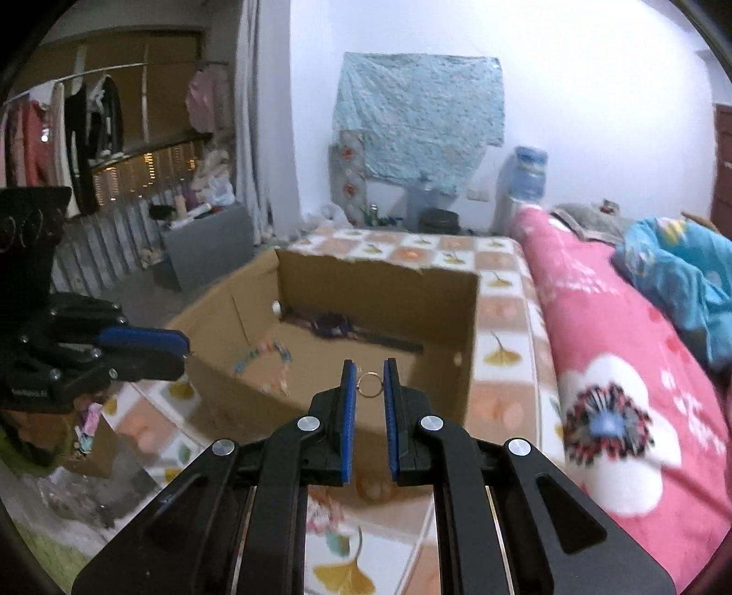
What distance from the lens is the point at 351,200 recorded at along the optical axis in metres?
2.136

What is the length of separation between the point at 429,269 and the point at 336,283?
5.31 inches

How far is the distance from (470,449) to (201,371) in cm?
24.2

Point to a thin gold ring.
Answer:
(368, 383)

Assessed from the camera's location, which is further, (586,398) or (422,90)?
(422,90)

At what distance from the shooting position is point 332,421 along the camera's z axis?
83 millimetres

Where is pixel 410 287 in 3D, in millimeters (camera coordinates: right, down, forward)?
(45, -17, 354)

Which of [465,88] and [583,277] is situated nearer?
[583,277]

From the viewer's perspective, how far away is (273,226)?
2.058 metres

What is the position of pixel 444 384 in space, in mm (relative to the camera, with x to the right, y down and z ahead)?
(83, 100, 320)

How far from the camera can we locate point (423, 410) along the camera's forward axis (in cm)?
8.8

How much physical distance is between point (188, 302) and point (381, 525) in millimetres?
1632

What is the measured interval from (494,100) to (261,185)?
5.978ft

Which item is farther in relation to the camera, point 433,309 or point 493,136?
point 493,136

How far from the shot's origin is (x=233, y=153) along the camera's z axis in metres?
1.704

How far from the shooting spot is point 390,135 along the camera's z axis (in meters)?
1.943

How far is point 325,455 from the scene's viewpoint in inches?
2.75

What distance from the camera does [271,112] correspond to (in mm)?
1508
